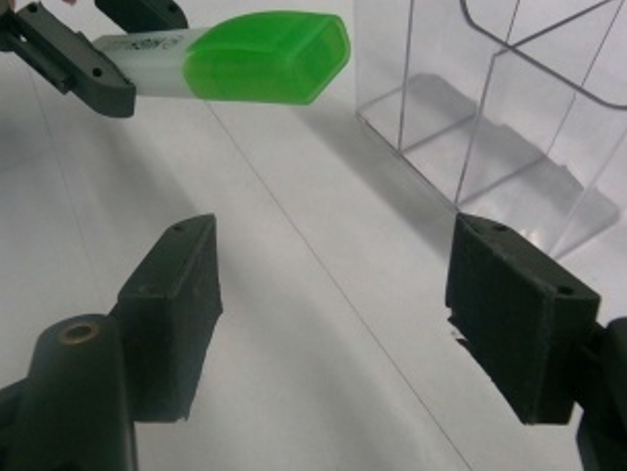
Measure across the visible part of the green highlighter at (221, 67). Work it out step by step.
Real span ≈ 1.9 cm
Edges: (220, 100), (223, 24)
Apparent span = √((223 - 220)² + (100 - 24)²) = 76 px
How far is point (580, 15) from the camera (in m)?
0.148
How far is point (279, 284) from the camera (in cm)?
19.2
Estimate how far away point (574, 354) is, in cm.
6.8
